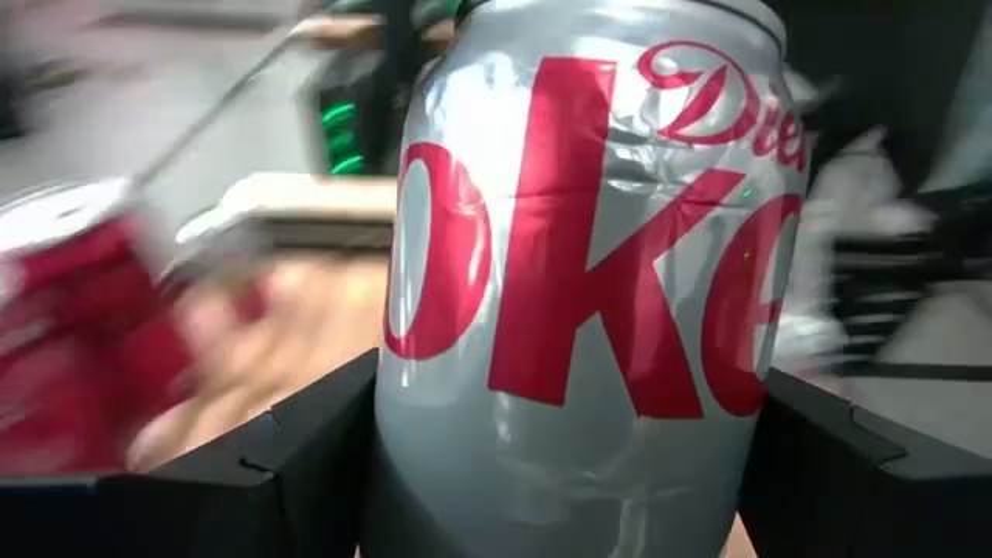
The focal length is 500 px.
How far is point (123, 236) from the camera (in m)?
0.23
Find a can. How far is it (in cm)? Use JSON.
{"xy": [600, 194], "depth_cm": 6.6}
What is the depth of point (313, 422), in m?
0.07
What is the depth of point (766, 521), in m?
0.08
